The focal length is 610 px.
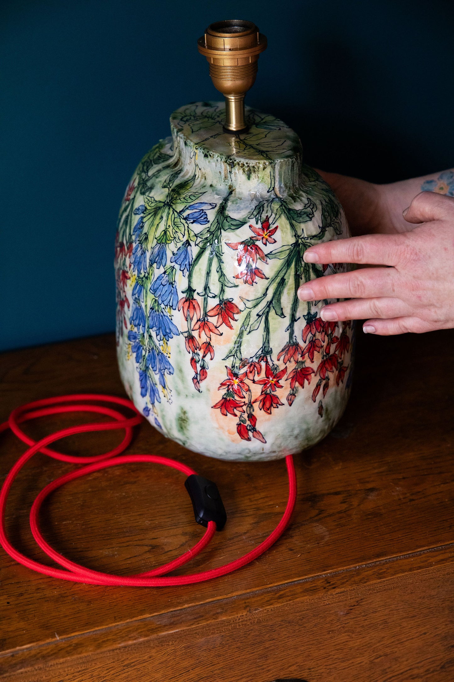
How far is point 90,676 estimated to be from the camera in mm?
545

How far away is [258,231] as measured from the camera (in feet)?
1.83

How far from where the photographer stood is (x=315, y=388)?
625 millimetres

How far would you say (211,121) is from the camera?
64cm

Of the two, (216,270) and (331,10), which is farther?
(331,10)

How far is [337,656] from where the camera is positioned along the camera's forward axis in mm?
628

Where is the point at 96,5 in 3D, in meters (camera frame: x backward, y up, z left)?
(-0.74, 0.41, 0.16)

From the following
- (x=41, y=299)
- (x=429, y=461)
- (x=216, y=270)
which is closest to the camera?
(x=216, y=270)

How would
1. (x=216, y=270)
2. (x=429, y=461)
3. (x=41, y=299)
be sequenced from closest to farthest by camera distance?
(x=216, y=270), (x=429, y=461), (x=41, y=299)

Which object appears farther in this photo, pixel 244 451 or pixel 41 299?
pixel 41 299

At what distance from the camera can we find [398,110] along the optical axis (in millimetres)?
916

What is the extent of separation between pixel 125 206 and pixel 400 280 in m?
0.30

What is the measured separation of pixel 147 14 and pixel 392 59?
0.35 meters

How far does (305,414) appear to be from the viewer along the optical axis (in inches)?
25.0

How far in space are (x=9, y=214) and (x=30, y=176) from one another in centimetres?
6

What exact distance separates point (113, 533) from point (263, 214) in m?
0.36

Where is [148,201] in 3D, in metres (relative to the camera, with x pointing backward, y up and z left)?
(-0.63, 0.14, 0.08)

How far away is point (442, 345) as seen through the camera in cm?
91

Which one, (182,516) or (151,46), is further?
(151,46)

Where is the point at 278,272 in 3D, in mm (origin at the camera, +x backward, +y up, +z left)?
(-563, 63, -47)

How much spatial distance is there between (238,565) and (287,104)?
62cm

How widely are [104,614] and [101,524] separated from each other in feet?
0.34

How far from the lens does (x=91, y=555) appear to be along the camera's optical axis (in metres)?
0.61
